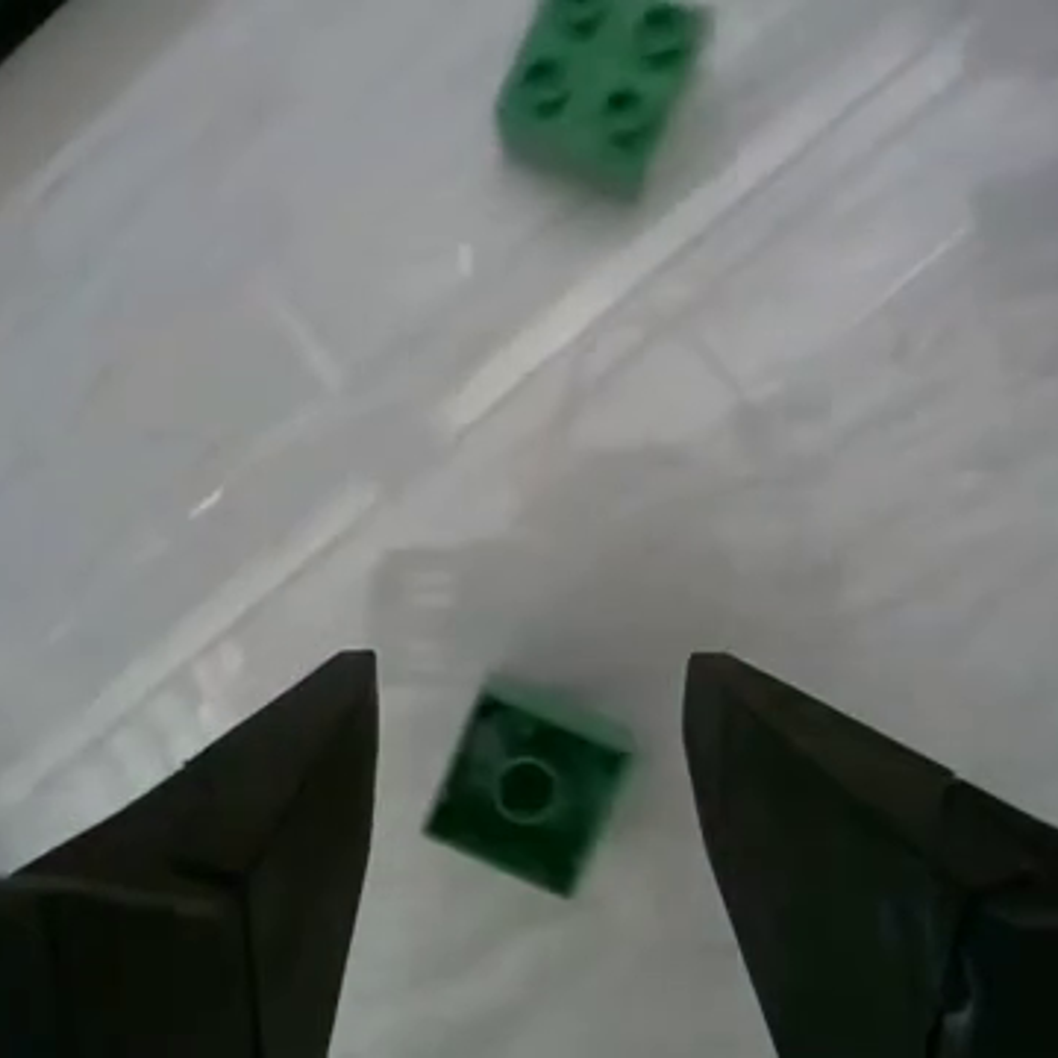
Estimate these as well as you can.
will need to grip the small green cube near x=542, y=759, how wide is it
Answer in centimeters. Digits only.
3.2
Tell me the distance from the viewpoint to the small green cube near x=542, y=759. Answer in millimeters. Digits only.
187
